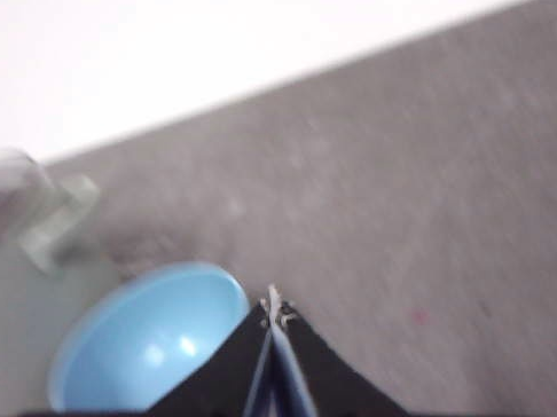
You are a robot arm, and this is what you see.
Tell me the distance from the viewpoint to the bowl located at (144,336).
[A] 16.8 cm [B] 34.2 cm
B
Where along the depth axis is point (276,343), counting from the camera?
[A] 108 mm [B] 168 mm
A
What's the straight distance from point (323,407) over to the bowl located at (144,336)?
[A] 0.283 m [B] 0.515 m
A
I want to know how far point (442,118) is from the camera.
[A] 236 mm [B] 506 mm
B
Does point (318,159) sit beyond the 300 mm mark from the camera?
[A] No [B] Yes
B
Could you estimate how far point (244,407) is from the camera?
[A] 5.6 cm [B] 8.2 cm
B
